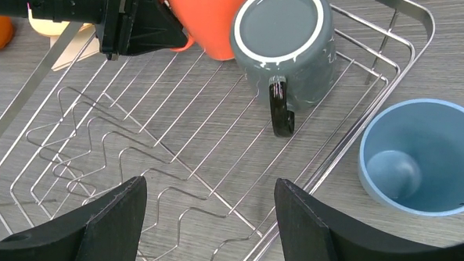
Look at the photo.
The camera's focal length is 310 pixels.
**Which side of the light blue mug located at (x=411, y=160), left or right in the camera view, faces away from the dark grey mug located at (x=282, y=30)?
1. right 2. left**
1.

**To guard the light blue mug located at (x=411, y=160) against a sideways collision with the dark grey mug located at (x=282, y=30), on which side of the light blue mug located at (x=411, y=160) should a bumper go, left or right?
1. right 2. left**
2.

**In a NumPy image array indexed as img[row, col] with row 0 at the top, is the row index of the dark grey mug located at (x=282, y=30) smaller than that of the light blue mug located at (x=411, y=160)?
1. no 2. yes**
2.

